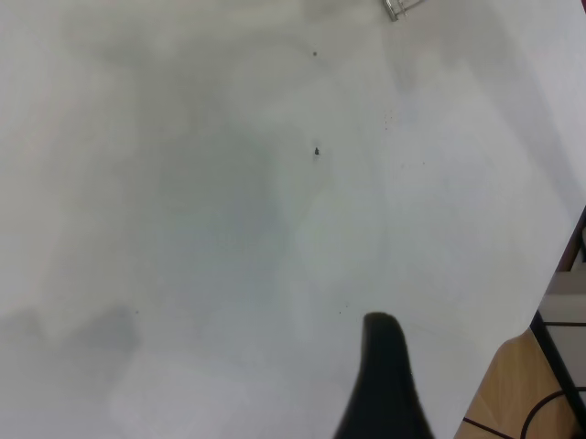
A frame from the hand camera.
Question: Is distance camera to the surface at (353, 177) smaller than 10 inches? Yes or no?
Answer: no

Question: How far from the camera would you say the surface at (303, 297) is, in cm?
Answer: It's roughly 34.7 centimeters from the lens.

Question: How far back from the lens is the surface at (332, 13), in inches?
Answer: The surface at (332, 13) sits about 15.2 inches away.

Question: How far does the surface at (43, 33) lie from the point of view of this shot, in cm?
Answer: About 25.0 centimeters from the camera.

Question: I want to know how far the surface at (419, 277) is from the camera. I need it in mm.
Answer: Around 435 millimeters.

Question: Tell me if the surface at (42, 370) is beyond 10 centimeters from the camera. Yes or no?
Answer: yes

